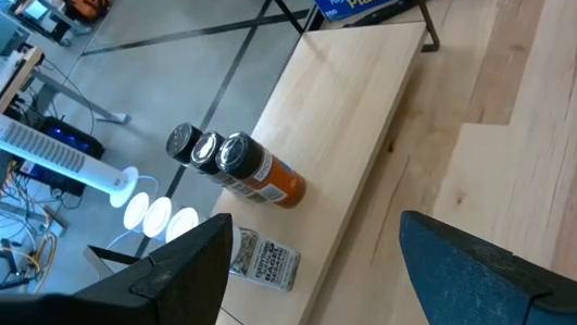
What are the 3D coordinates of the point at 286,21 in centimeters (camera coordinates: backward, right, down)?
(-214.2, -1.5, -85.6)

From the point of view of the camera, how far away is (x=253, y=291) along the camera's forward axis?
1.262 ft

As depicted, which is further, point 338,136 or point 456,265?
point 338,136

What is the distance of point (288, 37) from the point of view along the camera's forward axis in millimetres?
2054

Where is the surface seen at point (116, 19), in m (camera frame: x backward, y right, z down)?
(-4.413, -2.183, -1.822)

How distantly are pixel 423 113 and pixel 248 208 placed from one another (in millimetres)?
241

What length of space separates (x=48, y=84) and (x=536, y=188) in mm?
3229

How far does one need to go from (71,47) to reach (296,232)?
600.9cm

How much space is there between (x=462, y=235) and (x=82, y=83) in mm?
4755

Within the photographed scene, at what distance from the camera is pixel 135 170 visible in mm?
2379

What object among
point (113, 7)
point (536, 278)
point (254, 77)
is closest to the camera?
point (536, 278)

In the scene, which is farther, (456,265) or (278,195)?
(278,195)

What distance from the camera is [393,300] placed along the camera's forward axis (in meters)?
0.342

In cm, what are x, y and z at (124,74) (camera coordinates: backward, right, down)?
(-338.9, -160.1, -85.7)

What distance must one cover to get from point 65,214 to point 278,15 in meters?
2.243

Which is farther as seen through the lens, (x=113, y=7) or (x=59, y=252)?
(x=113, y=7)

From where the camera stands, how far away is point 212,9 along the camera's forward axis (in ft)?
9.422

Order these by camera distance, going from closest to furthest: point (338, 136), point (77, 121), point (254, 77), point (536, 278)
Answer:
point (536, 278) < point (338, 136) < point (254, 77) < point (77, 121)

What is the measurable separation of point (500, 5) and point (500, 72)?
98 millimetres

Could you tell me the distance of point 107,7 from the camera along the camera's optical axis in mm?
4958

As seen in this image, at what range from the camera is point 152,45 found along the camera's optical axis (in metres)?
3.290

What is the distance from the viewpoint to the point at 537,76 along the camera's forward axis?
362 mm

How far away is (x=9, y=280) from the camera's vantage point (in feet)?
8.351
